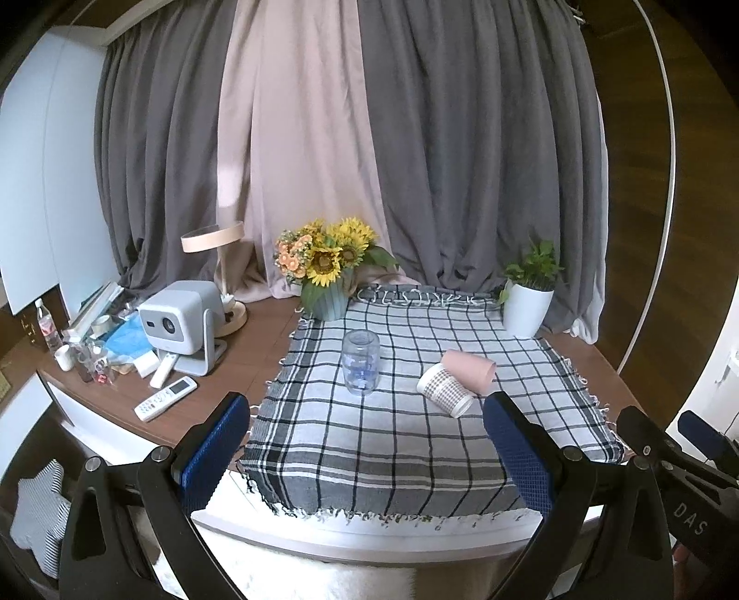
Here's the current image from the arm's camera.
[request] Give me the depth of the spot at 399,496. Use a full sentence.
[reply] In this image, the depth of the spot at 399,496 is roughly 0.383 meters.
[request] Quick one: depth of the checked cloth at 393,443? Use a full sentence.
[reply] The checked cloth at 393,443 sits 0.437 meters from the camera.
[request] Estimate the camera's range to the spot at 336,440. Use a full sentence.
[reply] Along the camera's viewing axis, the spot at 336,440 is 0.443 meters out.
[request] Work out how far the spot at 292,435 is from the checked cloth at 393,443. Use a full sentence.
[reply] The distance separating the spot at 292,435 and the checked cloth at 393,443 is roughly 0.172 meters.
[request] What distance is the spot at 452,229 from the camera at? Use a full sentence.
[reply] The camera sees the spot at 452,229 at a depth of 0.769 meters.
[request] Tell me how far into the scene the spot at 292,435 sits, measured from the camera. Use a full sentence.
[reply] From the lens, the spot at 292,435 is about 0.446 meters away.
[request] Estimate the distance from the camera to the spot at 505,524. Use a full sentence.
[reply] The spot at 505,524 sits 0.437 meters from the camera.
